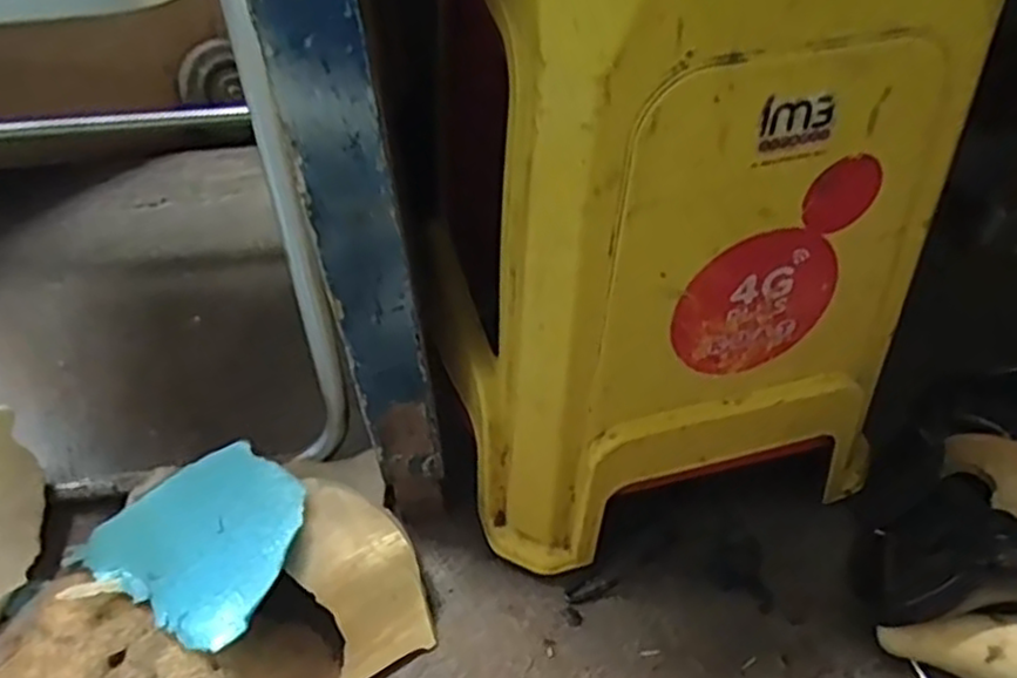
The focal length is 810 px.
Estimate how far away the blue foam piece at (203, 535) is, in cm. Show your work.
Opposite edges: (277, 463), (156, 625)
Physical span ≈ 16.1 cm
Span in the image = √((277 − 156)² + (625 − 463)²) = 202 px
Depth = focal length × physical span / span in the image = 810 × 16.1 / 202 = 64.6 cm
